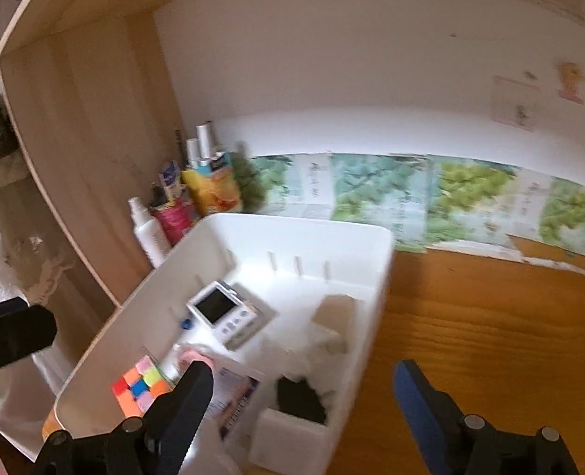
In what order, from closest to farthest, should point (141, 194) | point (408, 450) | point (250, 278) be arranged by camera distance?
point (408, 450), point (250, 278), point (141, 194)

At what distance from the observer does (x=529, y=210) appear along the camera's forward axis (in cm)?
35.1

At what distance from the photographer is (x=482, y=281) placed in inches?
11.82

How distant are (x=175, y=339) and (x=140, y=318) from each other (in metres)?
0.059

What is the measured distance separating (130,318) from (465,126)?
48.5cm

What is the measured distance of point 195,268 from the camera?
0.353 meters

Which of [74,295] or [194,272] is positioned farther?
[74,295]

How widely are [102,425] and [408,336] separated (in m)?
0.342

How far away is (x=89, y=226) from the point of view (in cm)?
33.7

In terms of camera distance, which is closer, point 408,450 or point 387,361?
point 408,450

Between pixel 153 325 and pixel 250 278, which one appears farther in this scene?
pixel 250 278

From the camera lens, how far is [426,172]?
1.304ft

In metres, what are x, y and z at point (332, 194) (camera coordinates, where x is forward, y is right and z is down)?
(0.488, 0.068, -0.074)

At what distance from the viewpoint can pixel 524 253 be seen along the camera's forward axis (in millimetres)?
321

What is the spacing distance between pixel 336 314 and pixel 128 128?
1.349 ft

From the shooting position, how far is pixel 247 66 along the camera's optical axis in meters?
0.398

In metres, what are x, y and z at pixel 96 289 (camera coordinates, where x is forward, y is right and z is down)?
(0.429, -0.355, 0.078)

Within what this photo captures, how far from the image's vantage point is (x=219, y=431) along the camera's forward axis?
18.7 cm

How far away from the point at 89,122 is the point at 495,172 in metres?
0.592

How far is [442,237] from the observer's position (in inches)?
14.85

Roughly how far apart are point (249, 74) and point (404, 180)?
0.297m

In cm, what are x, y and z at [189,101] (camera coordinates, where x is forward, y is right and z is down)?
(46.6, -18.8, -25.7)

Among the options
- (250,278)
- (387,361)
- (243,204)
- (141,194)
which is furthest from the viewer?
(243,204)
